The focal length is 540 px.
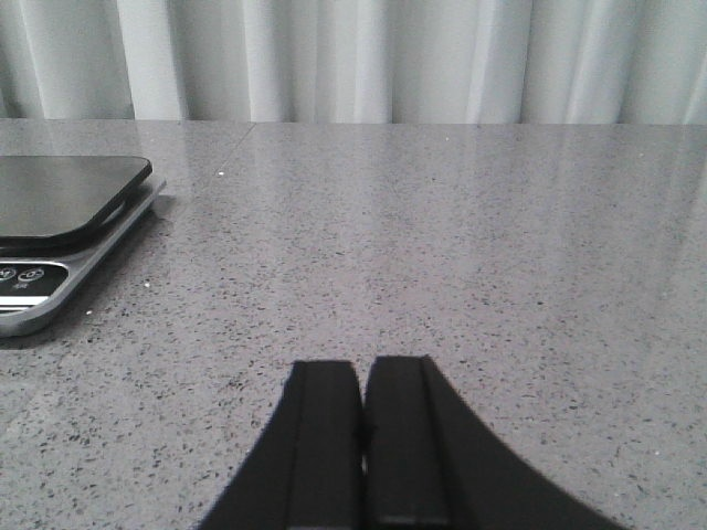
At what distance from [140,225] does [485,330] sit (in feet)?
0.836

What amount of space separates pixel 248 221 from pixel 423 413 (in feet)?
1.089

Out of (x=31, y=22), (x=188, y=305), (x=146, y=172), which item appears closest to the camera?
(x=188, y=305)

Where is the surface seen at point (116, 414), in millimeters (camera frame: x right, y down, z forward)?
(-97, 68, 229)

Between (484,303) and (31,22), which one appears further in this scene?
(31,22)

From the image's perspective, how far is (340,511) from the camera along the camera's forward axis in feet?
0.219

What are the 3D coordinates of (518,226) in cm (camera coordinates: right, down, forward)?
(12.4, -1.9, 40.0)

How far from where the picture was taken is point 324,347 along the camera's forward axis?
27.0 centimetres

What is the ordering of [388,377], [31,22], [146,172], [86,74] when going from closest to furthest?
[388,377] < [146,172] < [31,22] < [86,74]

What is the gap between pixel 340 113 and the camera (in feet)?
2.301

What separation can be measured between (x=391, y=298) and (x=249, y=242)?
117mm

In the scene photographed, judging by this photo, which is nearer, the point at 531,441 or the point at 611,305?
the point at 531,441

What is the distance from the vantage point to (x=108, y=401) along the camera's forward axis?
0.235m

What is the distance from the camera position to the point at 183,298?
0.308 metres

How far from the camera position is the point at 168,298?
308 millimetres

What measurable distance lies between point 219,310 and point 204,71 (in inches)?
19.20

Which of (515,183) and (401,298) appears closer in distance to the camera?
(401,298)

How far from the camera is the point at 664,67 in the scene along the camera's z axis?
26.00 inches

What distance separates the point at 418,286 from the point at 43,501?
20.8 cm

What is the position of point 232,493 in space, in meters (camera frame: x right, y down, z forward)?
(-0.015, 0.030, 0.069)

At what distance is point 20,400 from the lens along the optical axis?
235 mm

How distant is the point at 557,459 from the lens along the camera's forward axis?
20.9 centimetres

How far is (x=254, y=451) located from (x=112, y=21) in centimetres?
73.2
